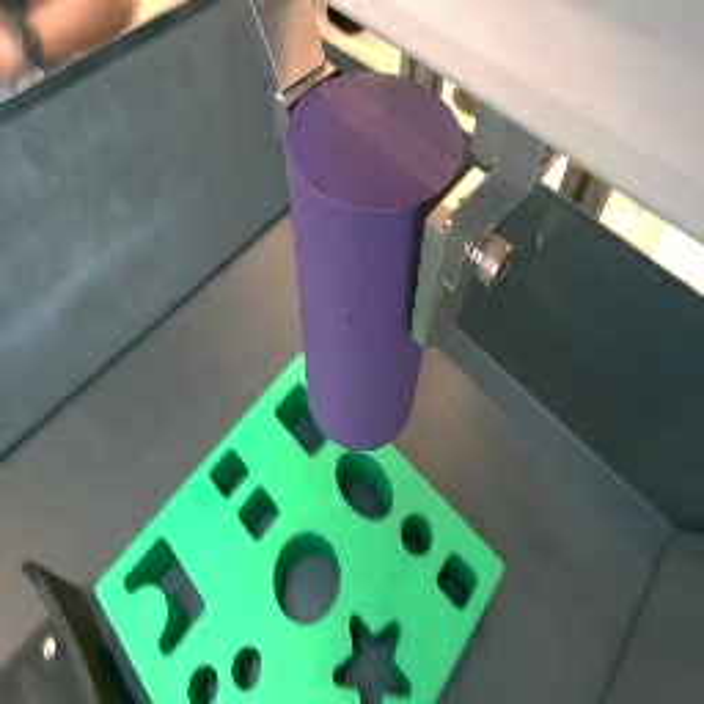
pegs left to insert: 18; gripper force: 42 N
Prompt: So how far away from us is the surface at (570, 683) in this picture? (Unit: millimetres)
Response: 341 millimetres.

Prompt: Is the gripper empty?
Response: No, the gripper is holding something.

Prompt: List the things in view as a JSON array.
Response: ["purple cylinder", "green board with cut-out holes", "metal gripper fingers", "grey bin", "part of a person's arm"]

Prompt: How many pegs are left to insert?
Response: 18 pegs

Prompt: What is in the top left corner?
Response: It is part of a person's arm, with something dark around it.

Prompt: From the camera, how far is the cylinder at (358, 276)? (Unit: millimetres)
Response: 121 millimetres.

